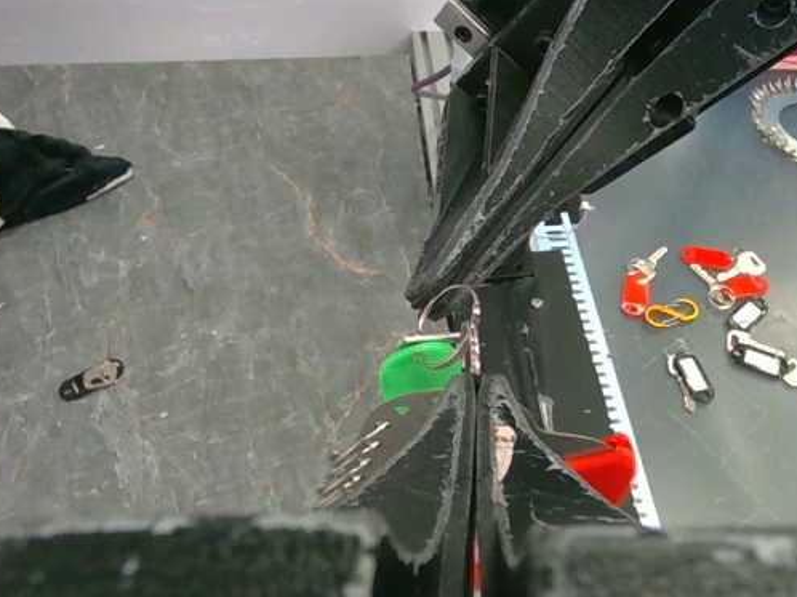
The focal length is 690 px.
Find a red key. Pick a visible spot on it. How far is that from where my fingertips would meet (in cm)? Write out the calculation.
Where the fingertips would meet: pixel (477, 391), depth ≈ 14.9 cm
Red key: pixel (698, 255), depth ≈ 65.6 cm
Forward = object depth - fingertip depth = 65.6 - 14.9 = 50.7 cm
Right of the fingertips ≈ 20.3 cm
Down from the fingertips ≈ -6.6 cm
Total distance = √(forward² + right² + down²) = √(50.7² + 20.3² + (-6.6)²) = 55.0 cm
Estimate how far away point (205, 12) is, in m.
0.794
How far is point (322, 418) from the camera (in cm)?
53.1
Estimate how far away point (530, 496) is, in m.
0.085
